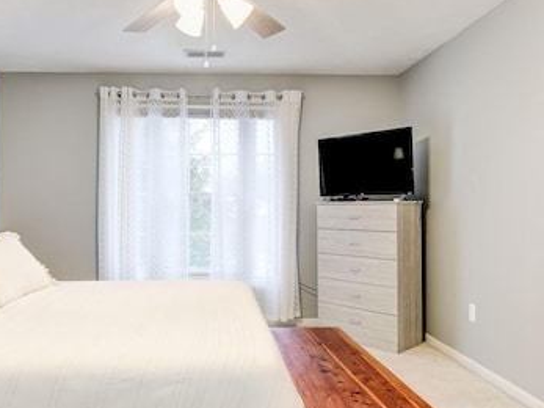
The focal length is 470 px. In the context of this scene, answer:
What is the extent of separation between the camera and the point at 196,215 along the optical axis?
4401mm

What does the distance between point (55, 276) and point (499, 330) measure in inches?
142

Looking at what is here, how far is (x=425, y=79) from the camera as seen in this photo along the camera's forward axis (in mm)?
4184

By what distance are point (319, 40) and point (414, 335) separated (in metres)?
2.47

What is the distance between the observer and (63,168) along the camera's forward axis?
4.19 m

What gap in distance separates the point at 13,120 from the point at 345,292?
3407 millimetres

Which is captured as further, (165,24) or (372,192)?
(372,192)

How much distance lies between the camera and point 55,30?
3167mm

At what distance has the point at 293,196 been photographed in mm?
4464

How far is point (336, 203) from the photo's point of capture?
4.15 metres

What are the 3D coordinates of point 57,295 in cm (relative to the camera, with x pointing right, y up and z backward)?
(-114, -49, -236)

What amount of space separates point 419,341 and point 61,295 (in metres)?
2.92

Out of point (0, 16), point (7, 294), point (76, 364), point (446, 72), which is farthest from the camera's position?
point (446, 72)

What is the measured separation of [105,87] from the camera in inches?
165

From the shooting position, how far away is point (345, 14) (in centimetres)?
316

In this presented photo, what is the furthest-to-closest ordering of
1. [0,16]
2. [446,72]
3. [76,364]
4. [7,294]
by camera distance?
[446,72], [0,16], [7,294], [76,364]

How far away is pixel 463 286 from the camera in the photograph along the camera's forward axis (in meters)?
3.57

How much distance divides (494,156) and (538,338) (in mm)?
1138

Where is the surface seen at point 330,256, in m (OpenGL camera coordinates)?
(0.48, -0.46, -4.17)

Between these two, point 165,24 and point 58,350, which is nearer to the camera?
point 58,350

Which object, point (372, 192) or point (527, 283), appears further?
point (372, 192)

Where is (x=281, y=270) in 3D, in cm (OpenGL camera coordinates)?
(7, -62, -441)

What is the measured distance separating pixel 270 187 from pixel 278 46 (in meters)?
1.32
